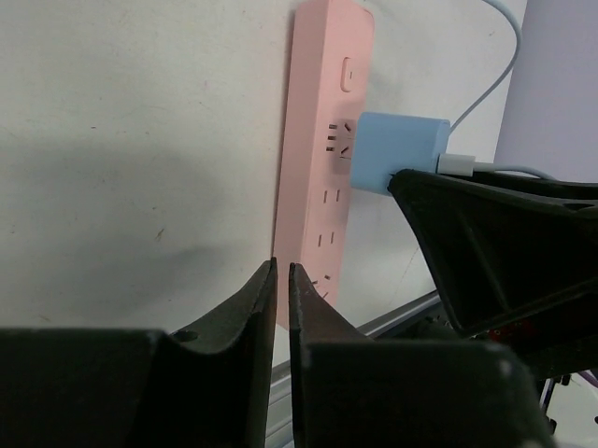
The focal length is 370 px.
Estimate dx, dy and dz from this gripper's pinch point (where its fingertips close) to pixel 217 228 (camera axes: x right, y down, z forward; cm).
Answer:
(-3.9, -1.7, 5.4)

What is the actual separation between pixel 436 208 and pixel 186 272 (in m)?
0.13

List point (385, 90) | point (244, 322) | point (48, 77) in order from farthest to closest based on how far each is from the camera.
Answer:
point (385, 90) > point (48, 77) > point (244, 322)

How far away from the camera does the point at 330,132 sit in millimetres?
212

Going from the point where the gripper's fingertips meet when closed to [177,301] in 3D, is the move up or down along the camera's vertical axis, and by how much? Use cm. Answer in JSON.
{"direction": "down", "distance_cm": 2.3}

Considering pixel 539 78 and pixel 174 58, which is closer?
pixel 174 58

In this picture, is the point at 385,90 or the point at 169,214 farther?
the point at 385,90

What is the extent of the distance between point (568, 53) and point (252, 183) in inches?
24.33

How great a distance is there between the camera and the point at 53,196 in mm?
142

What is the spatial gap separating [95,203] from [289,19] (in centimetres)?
14.7

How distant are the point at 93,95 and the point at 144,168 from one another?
36 mm

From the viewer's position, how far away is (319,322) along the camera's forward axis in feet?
0.28

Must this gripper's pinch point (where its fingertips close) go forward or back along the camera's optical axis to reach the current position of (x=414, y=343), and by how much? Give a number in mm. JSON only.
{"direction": "back", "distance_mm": 115}

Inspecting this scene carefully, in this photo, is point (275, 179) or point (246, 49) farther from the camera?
point (275, 179)

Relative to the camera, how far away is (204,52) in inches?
6.89

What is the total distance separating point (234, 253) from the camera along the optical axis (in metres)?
0.22

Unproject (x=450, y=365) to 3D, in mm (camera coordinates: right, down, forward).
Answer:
(14, 12, 32)

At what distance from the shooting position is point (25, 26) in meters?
0.12

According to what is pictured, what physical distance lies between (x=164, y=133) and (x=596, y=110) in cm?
65.1

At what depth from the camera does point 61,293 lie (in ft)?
0.50

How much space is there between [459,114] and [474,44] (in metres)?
0.08

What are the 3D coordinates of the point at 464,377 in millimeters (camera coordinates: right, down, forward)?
(15, 13, 32)

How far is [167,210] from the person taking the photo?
179mm

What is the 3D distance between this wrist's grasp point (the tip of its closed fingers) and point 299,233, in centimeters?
7.3

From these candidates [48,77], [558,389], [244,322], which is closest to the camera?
[244,322]

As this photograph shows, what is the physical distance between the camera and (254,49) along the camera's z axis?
0.20 metres

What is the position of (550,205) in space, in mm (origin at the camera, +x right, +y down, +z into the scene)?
(91, -7, 130)
